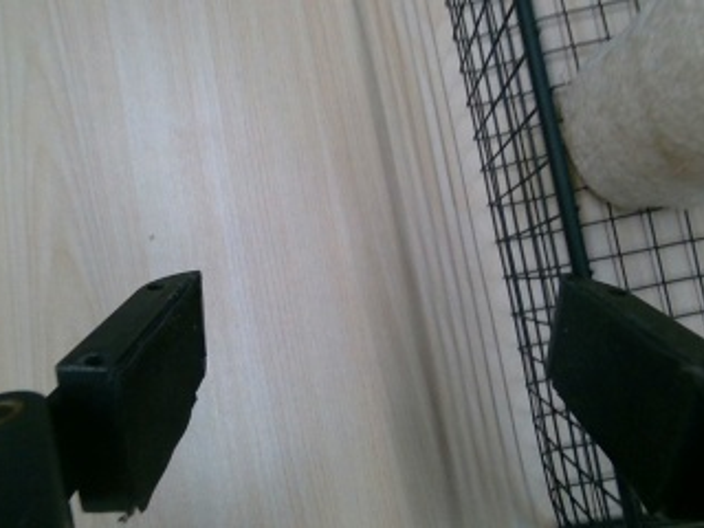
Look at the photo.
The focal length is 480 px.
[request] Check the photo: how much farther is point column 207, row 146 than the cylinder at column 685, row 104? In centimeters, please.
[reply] 7.1 centimetres
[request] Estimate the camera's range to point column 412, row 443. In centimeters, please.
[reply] 18.3 centimetres
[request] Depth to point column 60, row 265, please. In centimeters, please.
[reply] 19.3 centimetres
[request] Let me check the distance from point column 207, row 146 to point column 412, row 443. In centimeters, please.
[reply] 14.2 centimetres
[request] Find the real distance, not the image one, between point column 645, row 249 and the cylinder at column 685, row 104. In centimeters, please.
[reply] 7.3 centimetres
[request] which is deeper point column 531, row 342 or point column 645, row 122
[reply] point column 531, row 342
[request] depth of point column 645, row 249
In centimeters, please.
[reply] 17.9 centimetres
